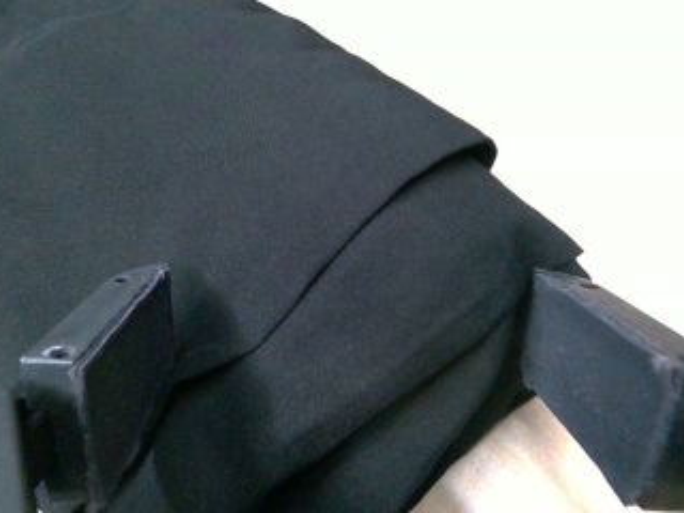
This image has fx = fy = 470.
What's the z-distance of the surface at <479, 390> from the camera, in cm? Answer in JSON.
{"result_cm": 9.8}
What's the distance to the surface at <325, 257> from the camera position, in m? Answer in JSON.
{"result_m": 0.116}
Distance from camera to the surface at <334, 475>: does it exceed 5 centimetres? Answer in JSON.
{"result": true}
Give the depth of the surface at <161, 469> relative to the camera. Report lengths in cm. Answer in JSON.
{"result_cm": 10.8}
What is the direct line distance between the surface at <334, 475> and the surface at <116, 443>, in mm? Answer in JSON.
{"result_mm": 54}
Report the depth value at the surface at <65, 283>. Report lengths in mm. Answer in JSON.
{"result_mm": 132}
